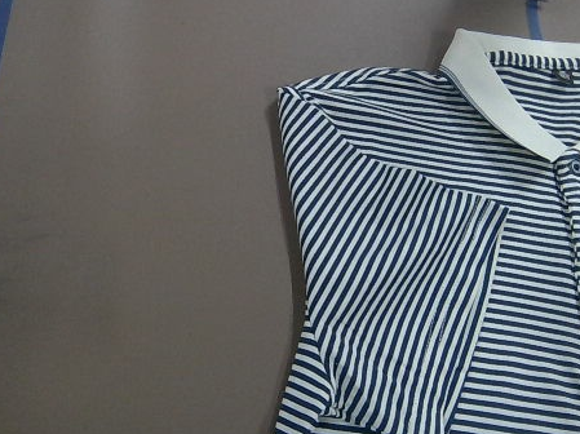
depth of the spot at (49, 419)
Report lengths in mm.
305 mm, roughly.
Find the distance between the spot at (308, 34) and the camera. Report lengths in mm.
438 mm.
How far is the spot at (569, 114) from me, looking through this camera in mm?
458 mm, roughly.
